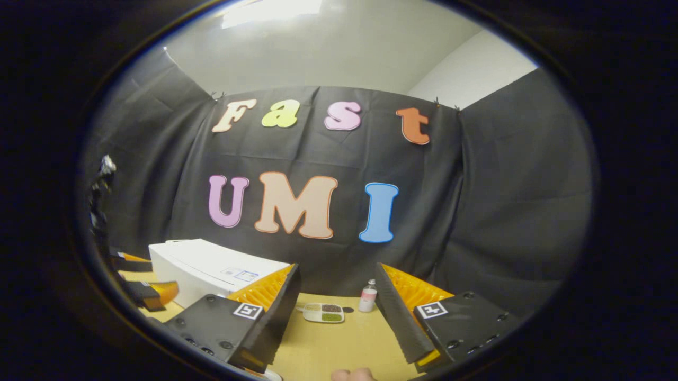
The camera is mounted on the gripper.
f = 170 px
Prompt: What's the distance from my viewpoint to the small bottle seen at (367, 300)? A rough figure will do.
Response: 22 inches.

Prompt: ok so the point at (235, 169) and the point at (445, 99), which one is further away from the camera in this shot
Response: The point at (445, 99).

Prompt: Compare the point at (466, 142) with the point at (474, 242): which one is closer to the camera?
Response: The point at (474, 242).

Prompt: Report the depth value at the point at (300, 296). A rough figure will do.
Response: 26 inches.

